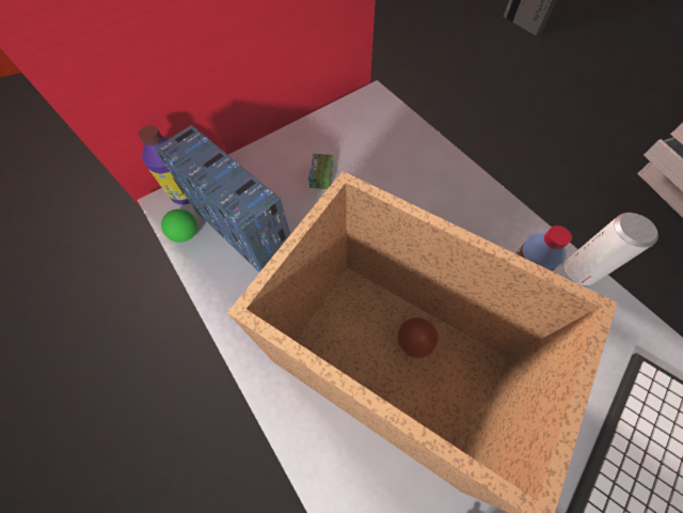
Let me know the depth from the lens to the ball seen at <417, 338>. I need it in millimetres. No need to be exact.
477
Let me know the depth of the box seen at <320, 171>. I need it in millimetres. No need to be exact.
654
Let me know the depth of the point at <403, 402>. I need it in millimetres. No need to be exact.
491
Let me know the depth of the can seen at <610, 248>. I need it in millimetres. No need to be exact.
481
